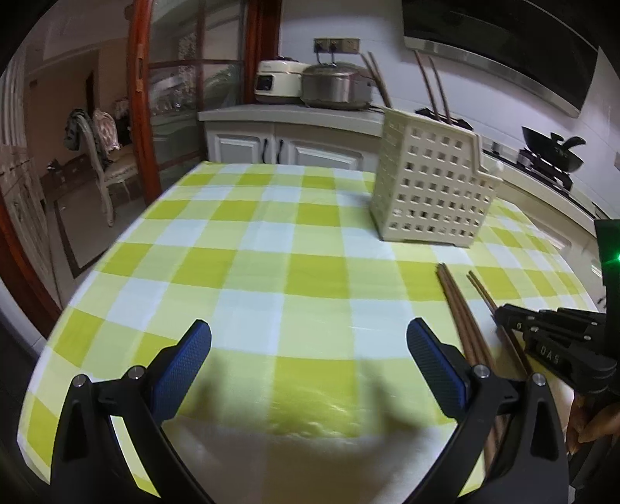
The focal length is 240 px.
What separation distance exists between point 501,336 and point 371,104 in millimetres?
1162

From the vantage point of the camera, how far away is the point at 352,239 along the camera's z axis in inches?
10.81

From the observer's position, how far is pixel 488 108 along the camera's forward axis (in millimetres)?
712

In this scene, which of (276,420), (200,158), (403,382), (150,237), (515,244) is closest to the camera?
(276,420)

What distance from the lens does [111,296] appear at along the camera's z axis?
7.04 inches

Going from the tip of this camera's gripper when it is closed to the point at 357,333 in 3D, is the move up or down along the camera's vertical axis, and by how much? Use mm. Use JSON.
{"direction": "down", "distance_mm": 26}

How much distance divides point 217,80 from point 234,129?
0.517 m

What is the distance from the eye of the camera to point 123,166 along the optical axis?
146.1cm

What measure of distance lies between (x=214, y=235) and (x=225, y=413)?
0.655 feet

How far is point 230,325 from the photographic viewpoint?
17.5cm

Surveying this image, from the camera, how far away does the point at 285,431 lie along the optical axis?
0.382 feet

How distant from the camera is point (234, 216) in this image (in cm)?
30.3

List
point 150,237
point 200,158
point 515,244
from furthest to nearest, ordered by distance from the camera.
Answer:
point 200,158 → point 515,244 → point 150,237

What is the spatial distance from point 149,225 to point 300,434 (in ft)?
1.021

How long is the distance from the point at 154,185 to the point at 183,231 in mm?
859

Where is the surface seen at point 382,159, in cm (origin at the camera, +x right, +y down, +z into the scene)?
(8.9, -11.5, 26.4)

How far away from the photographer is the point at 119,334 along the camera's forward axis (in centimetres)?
15.0

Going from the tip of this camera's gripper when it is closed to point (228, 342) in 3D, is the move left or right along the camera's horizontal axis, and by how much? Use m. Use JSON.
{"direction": "left", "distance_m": 0.060}

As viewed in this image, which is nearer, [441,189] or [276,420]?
[276,420]

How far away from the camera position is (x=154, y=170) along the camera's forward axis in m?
0.848

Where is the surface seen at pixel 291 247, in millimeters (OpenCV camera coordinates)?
(-19, -9, 258)

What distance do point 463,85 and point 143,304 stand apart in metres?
1.312

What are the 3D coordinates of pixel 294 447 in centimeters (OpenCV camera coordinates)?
(-0.9, 11.4, 10.9)

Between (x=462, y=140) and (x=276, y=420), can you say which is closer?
(x=276, y=420)

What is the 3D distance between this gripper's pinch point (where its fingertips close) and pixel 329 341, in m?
0.052

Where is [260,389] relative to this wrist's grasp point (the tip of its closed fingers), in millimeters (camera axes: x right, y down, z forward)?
(-31, 53, 7)
